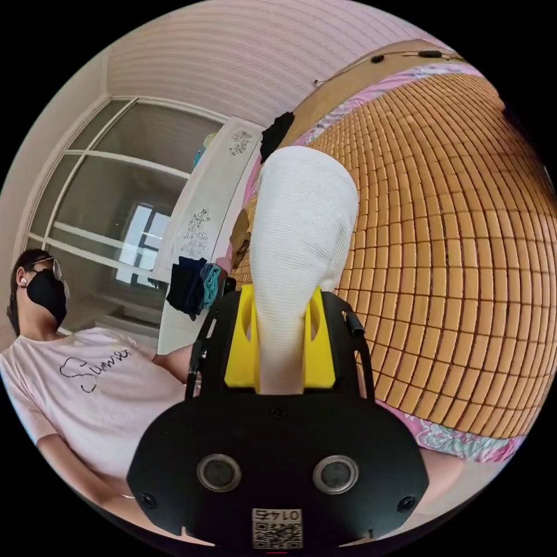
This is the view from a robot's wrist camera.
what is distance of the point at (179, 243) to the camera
Close to 118.1 centimetres.
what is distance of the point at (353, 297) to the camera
Close to 28.5 centimetres.
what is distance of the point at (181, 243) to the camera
Close to 118.7 centimetres.
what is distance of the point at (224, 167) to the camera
Close to 127.8 centimetres.
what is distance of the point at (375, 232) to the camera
Close to 27.0 centimetres.
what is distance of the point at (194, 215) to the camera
Close to 120.6 centimetres.
